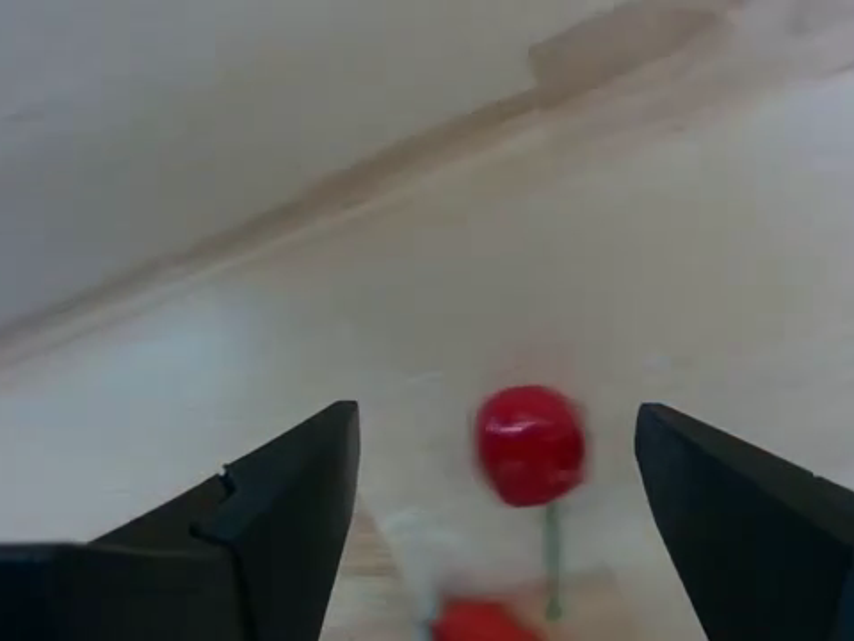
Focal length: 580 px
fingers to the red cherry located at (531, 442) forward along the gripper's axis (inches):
0.4
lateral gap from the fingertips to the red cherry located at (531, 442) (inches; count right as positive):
0.3
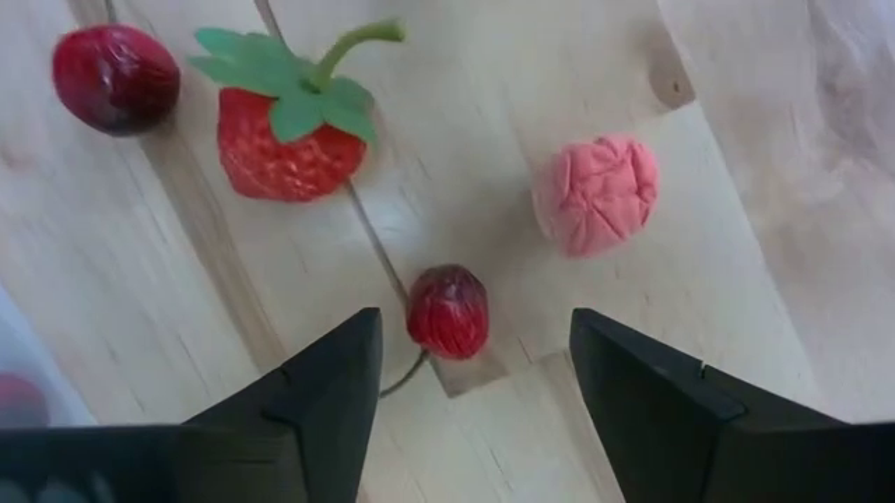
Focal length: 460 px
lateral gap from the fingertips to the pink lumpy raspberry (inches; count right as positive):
0.8
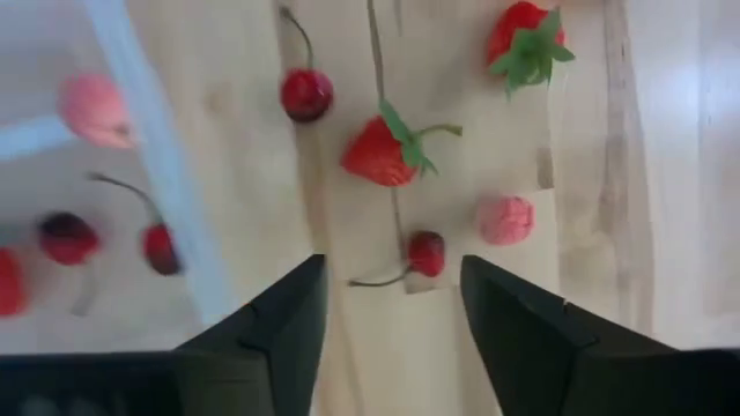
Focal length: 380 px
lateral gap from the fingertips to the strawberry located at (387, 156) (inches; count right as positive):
-0.1
